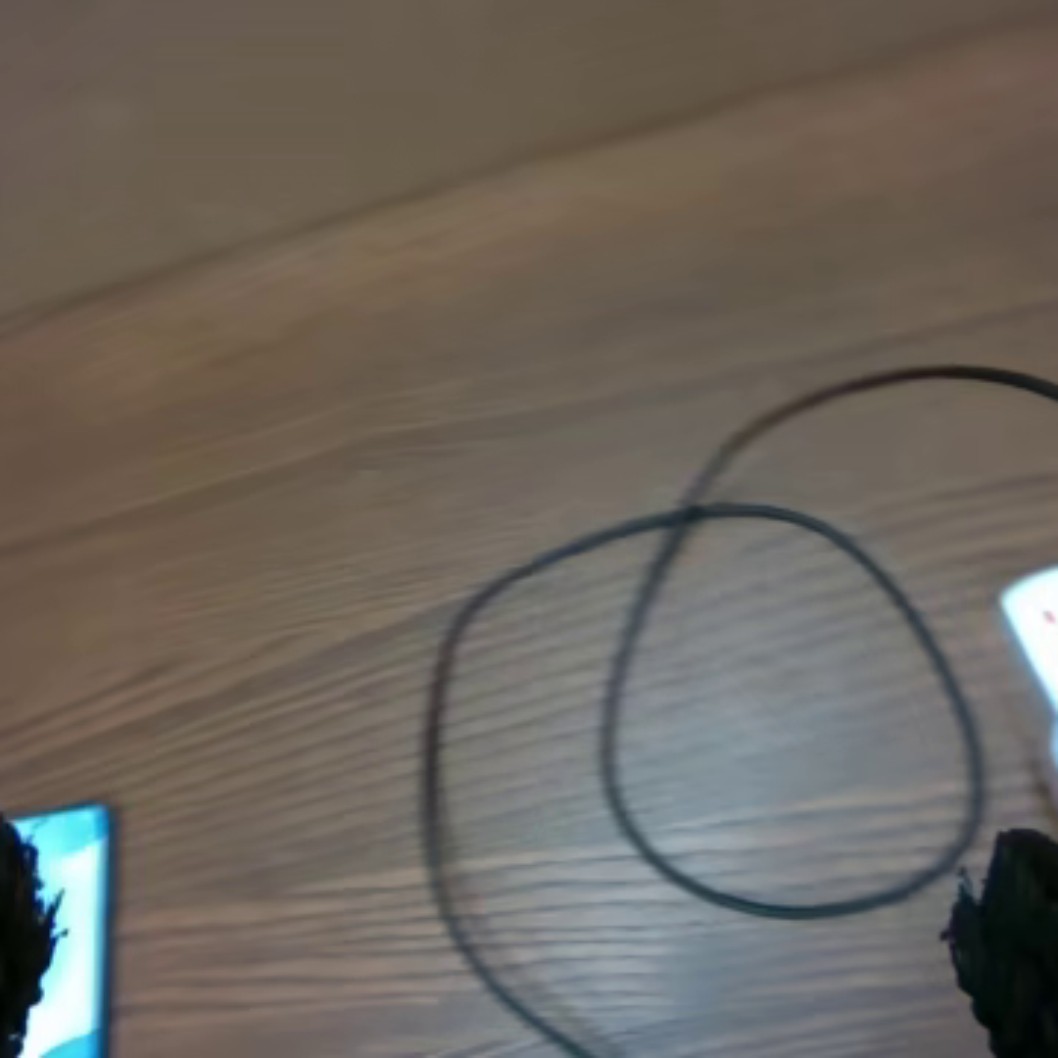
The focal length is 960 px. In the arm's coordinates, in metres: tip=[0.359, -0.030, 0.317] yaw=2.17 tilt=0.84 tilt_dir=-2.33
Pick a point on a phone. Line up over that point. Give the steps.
Phone: at (72, 833)
Where the gripper would land: (704, 903)
Error right in the picture ≈ -0.301 m
Error up in the picture ≈ 0.030 m
Picture right, in the arm's axes = (cos(yaw), sin(yaw)) = (cos(2.17), sin(2.17)) = (-0.564, 0.826)
Picture up, in the arm's axes = (-sin(yaw), cos(yaw)) = (-0.826, -0.564)
Move = error right × picture right + error up × picture up = -0.301 × (-0.564, 0.826) + 0.030 × (-0.826, -0.564) = (0.145, -0.266) m
New position = tip + move = (0.359, -0.030) + (0.145, -0.266) = (0.504, -0.296) m
Length of the move = √(0.145² + (-0.266)²) = 0.303 m
Already lined up (within 0.02 m)? 0.303 ≥ 0.02, so no
